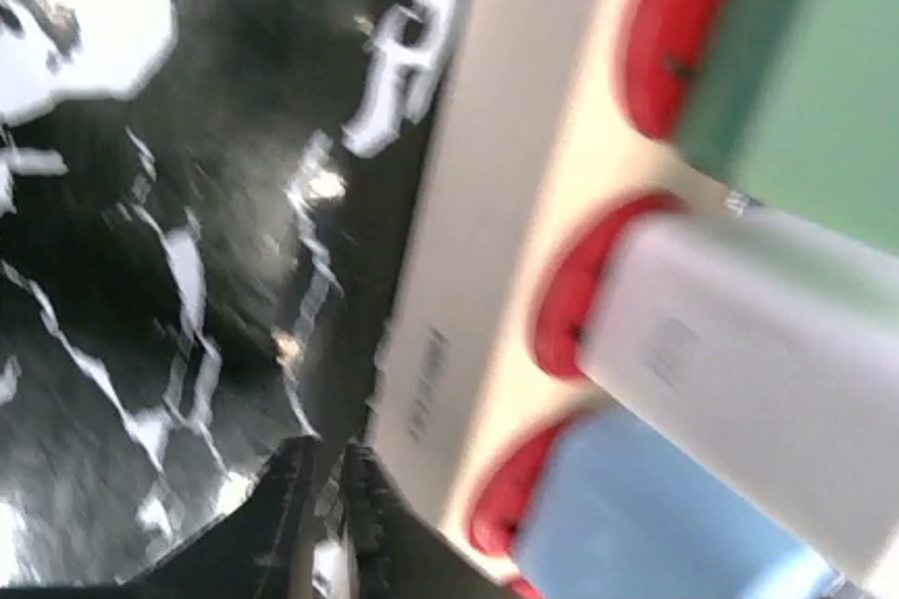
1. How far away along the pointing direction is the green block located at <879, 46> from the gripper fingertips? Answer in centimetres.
0.8 centimetres.
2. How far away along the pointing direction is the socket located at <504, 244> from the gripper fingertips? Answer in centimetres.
1.5 centimetres.
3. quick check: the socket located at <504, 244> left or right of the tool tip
Right.
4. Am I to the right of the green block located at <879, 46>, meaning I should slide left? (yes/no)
No.
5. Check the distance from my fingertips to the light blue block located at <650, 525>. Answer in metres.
0.056 metres.
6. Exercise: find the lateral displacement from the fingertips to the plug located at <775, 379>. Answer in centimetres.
Right 6.1 centimetres.
